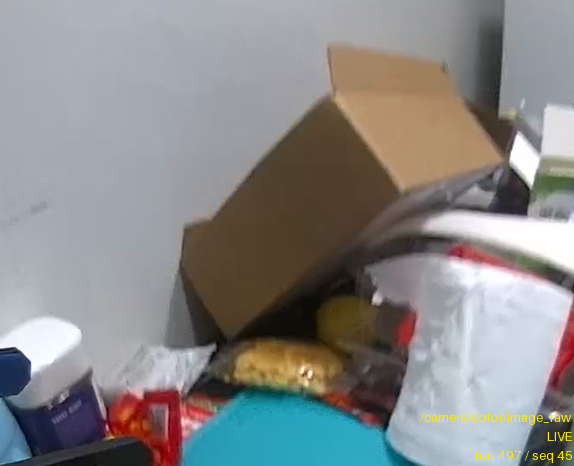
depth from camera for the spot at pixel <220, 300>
47.8 centimeters.

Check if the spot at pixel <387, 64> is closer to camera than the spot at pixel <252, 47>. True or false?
True.

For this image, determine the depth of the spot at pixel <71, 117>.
38.8 centimeters.

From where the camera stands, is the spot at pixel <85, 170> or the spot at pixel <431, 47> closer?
The spot at pixel <85, 170>.

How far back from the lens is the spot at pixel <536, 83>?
84.2 centimeters.

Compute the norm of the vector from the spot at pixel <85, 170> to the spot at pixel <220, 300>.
16.8 centimeters.

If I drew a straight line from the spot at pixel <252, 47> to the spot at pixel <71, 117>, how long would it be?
21.2 centimeters.

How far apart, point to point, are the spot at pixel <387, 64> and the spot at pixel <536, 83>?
55.0 centimeters.

